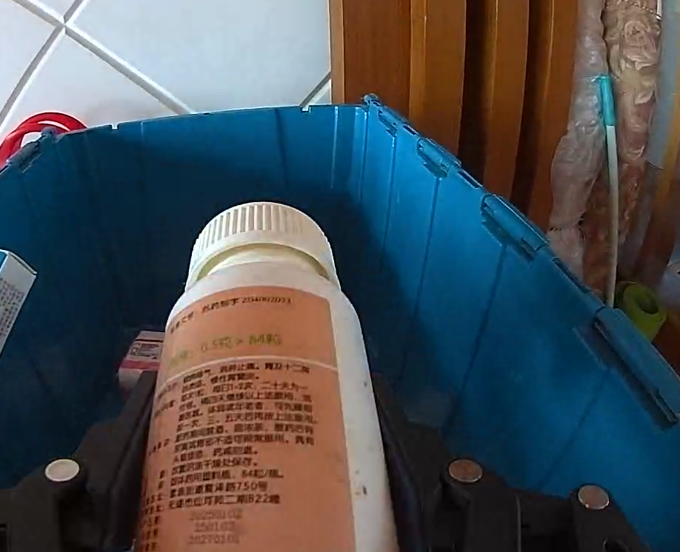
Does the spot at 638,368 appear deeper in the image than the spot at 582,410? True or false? False.
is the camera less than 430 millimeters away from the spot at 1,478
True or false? True.
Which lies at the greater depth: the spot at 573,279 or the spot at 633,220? The spot at 633,220.
